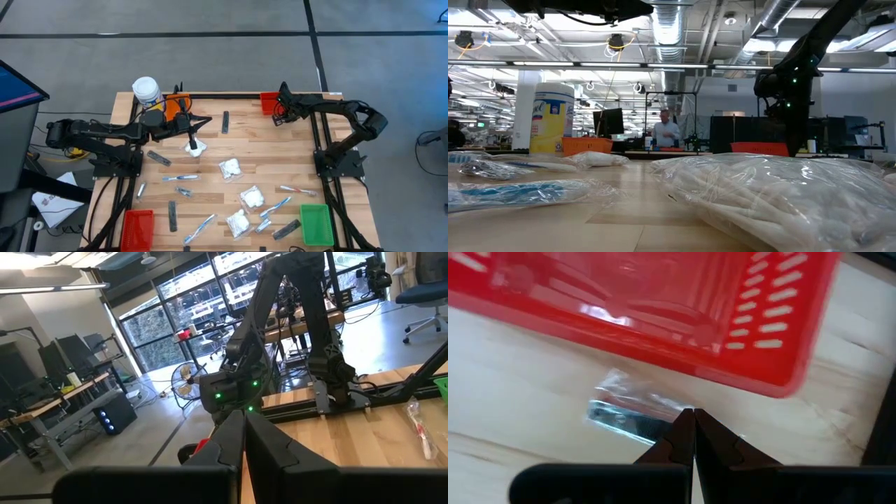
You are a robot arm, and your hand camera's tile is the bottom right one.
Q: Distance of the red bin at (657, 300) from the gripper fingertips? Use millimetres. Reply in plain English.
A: Estimated at 64mm.
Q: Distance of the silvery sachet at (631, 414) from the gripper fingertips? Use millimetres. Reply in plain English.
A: Estimated at 37mm.
